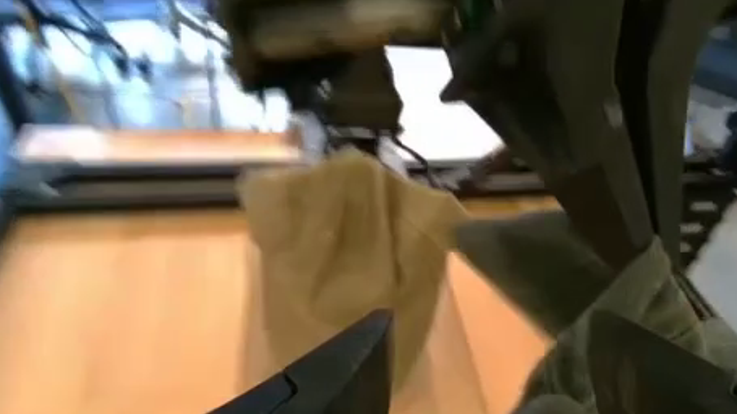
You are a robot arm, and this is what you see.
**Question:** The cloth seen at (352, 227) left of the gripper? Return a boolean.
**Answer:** True

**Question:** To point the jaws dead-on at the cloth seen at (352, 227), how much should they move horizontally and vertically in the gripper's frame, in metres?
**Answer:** Left: 0.081 meters / down: 0.072 meters

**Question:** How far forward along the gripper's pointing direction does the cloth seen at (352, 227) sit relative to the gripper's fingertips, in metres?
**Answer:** 0.277 meters

